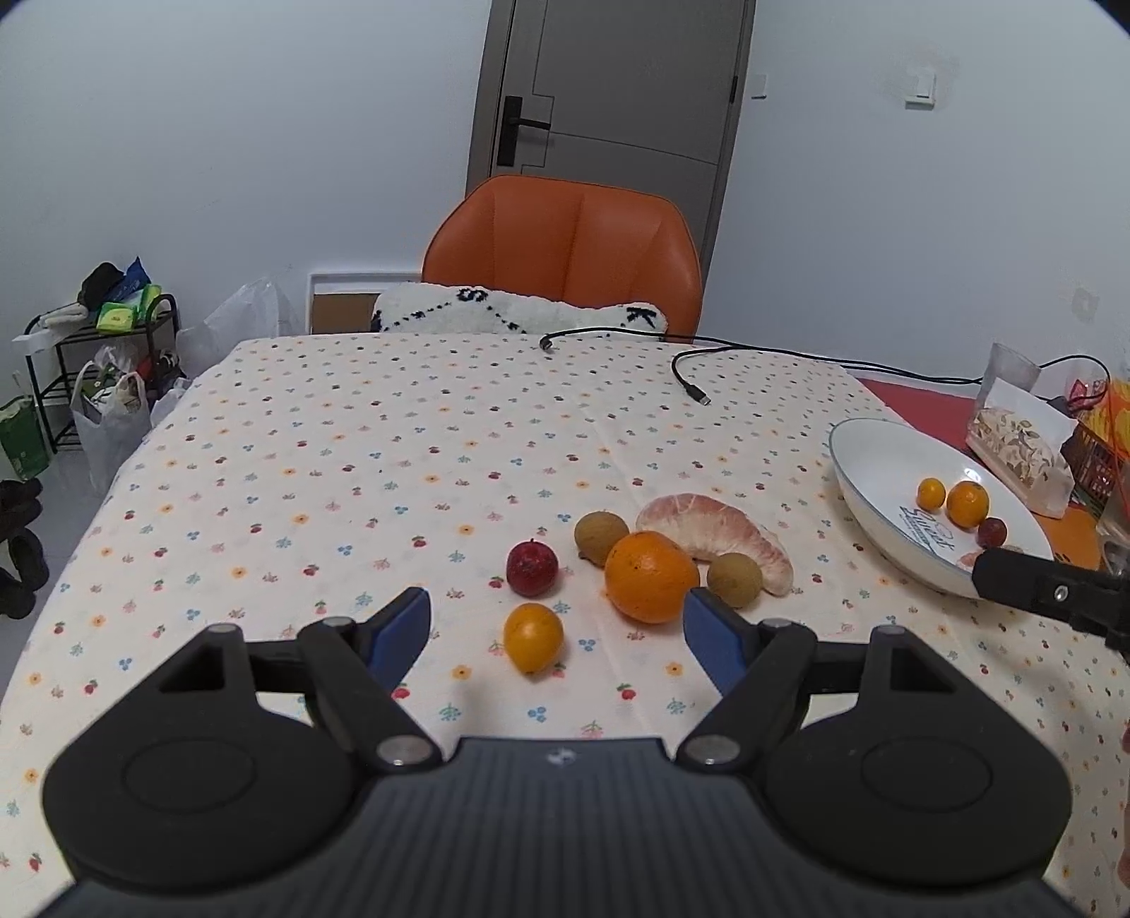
Scanning the image from left to right, is the small orange kumquat-like fruit at [534, 638] passed before the peeled pink pomelo segment?
a) yes
b) no
a
Listing the peeled pink pomelo segment and the small orange kumquat-like fruit at [534, 638] by position from left to right, someone accidentally reversed the order. Which ended up last, the peeled pink pomelo segment or the small orange kumquat-like fruit at [534, 638]?
a) the small orange kumquat-like fruit
b) the peeled pink pomelo segment
a
